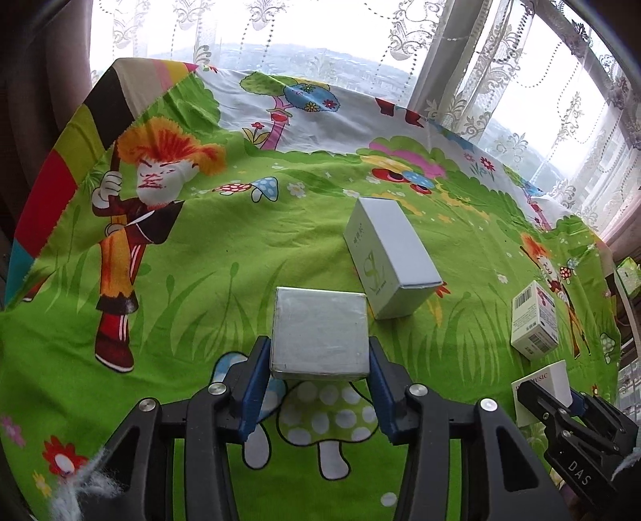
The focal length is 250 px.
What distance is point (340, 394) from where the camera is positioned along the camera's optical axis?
0.428 feet

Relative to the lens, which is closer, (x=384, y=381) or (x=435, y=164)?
(x=384, y=381)

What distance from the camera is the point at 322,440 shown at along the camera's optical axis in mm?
112

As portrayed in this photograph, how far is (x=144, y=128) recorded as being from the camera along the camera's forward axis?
165 mm

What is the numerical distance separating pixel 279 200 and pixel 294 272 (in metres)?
0.08

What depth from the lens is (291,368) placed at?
0.316ft

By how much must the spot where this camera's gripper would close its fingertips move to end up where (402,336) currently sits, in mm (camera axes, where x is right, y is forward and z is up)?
(61, 31, -7)

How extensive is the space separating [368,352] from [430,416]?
0.04 metres

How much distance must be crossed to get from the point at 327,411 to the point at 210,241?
0.463ft

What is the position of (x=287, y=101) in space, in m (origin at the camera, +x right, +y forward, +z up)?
(-0.047, 0.327, 0.285)

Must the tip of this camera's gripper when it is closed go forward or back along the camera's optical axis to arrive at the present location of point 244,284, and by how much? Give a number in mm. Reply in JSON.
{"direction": "forward", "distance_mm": 29}

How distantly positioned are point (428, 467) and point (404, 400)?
3.0 cm

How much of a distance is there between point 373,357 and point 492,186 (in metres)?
0.50

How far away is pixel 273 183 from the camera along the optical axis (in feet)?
0.71

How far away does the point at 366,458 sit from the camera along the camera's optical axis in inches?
4.27

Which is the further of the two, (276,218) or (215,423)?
(276,218)

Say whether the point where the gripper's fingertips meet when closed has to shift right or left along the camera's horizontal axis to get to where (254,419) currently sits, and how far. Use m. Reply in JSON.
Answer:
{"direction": "left", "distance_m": 0.022}

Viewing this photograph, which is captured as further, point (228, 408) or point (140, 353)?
point (140, 353)

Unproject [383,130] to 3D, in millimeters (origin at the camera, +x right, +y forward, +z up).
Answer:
(120, 373, 259)

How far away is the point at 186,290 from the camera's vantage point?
14.7 cm

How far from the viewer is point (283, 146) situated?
0.30 metres

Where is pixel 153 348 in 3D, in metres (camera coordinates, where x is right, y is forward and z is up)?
(-0.096, 0.119, -0.042)

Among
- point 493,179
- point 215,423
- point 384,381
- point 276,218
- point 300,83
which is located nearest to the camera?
point 215,423

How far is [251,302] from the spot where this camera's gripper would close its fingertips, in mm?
50

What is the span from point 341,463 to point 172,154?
0.30 metres

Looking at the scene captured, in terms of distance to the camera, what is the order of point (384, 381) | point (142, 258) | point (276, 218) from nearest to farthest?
point (384, 381) → point (142, 258) → point (276, 218)

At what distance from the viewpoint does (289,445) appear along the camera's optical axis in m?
0.11
